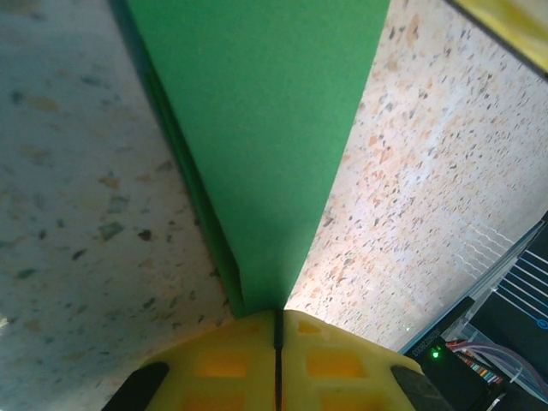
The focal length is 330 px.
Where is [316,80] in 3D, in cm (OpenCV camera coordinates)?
(0.7, -2.1, 5.6)

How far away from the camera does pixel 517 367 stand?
56.4 centimetres

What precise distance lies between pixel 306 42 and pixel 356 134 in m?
0.03

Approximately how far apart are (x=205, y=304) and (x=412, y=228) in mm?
92

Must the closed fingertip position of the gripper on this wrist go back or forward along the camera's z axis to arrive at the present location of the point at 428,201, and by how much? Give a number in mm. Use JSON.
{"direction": "forward", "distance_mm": 33}

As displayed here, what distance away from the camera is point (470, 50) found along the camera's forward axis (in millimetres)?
83

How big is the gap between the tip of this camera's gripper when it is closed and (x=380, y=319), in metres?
0.11

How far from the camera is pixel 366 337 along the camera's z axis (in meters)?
0.19

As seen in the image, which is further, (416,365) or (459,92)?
(459,92)

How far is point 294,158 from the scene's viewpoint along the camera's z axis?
6.3cm

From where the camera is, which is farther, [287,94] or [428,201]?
[428,201]

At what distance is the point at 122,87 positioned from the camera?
0.126 feet

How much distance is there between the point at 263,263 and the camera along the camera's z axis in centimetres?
7.5

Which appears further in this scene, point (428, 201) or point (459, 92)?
point (428, 201)

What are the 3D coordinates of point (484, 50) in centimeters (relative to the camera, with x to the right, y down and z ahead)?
(5.6, -4.1, 8.7)

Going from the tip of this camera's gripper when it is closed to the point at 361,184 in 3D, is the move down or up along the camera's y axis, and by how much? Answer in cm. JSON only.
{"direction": "up", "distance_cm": 4.0}

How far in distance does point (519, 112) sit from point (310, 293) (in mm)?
115

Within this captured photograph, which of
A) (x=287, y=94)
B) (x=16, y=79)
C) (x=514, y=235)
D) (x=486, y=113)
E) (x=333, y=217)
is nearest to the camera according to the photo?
(x=16, y=79)

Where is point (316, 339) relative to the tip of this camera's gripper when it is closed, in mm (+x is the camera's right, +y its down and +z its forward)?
(8, -5, -21)

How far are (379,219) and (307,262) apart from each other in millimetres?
31

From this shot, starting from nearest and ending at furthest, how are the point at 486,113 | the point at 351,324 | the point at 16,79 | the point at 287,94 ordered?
the point at 16,79 → the point at 287,94 → the point at 486,113 → the point at 351,324

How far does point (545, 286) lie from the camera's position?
541mm

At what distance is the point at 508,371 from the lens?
0.57 metres

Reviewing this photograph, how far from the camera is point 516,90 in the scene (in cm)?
11.8

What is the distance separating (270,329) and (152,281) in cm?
3.1

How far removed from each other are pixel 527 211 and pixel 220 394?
1.202 ft

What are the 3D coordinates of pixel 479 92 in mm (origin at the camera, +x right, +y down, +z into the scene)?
(62, -34, 99)
